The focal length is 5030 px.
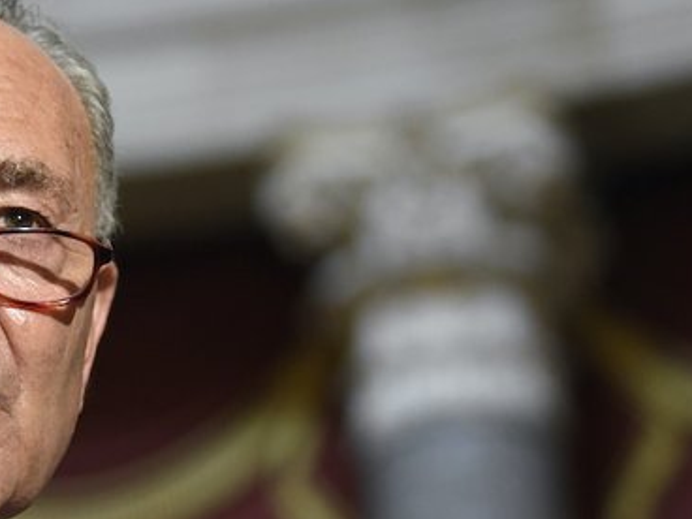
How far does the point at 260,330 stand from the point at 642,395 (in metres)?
1.30

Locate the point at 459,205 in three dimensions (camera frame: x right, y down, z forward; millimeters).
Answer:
(290, -137, 12883)

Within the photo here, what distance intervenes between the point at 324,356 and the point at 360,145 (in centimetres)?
94

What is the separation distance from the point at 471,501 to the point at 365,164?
1.06 meters

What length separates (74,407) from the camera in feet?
11.5

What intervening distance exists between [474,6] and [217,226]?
4.44 feet

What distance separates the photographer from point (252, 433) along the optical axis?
45.7 ft

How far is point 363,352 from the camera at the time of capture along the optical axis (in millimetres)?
13066

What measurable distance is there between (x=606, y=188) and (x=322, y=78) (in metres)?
0.95

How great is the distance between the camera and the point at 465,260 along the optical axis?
42.1 ft

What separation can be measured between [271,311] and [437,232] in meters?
1.42

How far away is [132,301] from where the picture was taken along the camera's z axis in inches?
566

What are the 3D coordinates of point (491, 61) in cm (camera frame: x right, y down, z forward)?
(38, -51, 1304)

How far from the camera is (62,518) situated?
1386 centimetres

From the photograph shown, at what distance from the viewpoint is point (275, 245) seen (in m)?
14.3

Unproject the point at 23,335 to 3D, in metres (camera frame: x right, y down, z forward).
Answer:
(-0.22, 0.05, 3.39)

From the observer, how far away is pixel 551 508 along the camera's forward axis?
12.7m

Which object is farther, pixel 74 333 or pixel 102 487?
pixel 102 487

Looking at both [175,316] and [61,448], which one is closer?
[61,448]

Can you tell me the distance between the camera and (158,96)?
1350 centimetres
